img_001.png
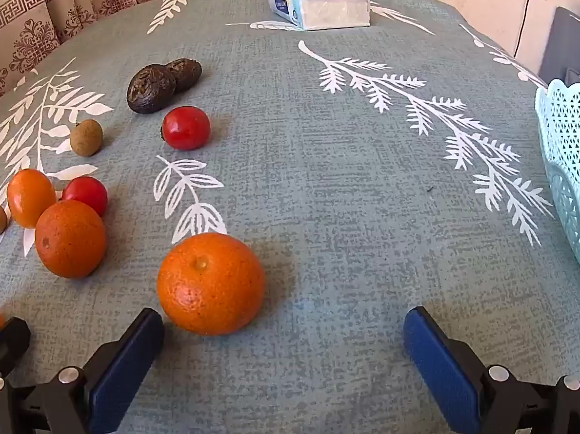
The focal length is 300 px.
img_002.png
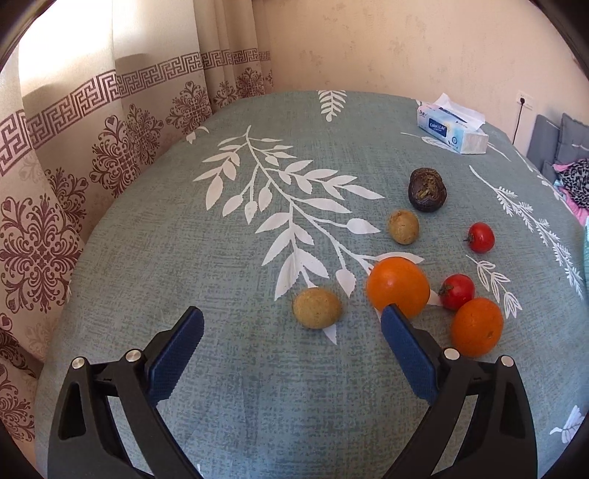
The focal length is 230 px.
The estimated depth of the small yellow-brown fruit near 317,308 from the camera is 12 cm.
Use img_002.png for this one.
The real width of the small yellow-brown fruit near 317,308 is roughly 3 cm.
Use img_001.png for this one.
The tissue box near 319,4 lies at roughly 27 cm from the camera.
